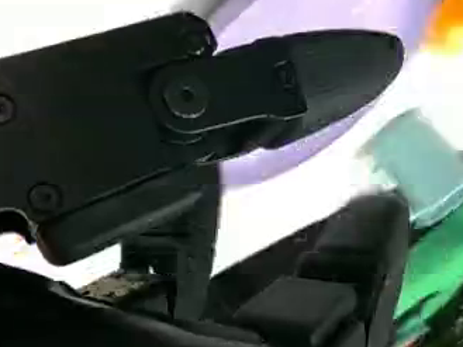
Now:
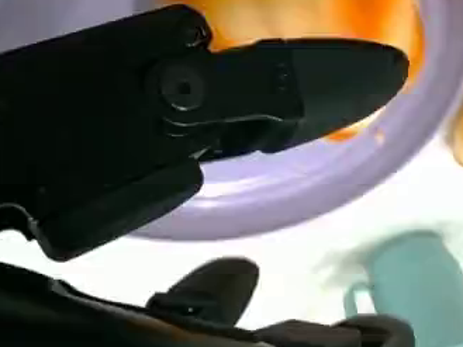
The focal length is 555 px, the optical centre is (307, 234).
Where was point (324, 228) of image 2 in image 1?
[343, 135]
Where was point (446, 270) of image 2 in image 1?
[433, 134]
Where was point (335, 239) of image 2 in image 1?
[350, 140]
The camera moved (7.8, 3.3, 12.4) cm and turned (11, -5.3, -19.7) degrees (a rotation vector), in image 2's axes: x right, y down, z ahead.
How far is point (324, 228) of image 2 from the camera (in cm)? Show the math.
In image 1: (343, 135)
Lens distortion: small
Corrected for the turn = (343, 135) rotated by (-11, 5.3, 19.7) degrees = (407, 267)
Shift in x = 407 - 324 = 83 px
Pixels from centre = 407 - 307 = 100 px
Depth = (focal length × move right - pixels from centre × move ahead) / shift = (555 × 7.8 - 100 × 12.4) / 83 = (4329 - 1240) / 83 = 3089 / 83 = 37.2 cm
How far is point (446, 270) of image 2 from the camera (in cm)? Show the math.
In image 1: (433, 134)
Lens distortion: small
Corrected for the turn = (433, 134) rotated by (-11, 5.3, 19.7) degrees = (495, 296)
Shift in x = 495 - 446 = 49 px
Pixels from centre = 495 - 307 = 188 px
Depth = (focal length × move right - pixels from centre × move ahead) / shift = (555 × 7.8 - 188 × 12.4) / 49 = (4329 - 2331.2) / 49 = 1997.8 / 49 = 40.8 cm
